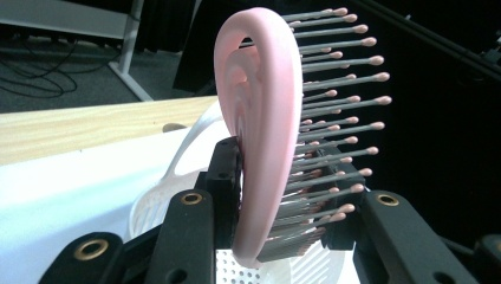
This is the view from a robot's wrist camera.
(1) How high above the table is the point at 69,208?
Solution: 0.0 cm
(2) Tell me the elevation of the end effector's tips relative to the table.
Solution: 15.5 cm
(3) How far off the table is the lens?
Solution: 21.4 cm
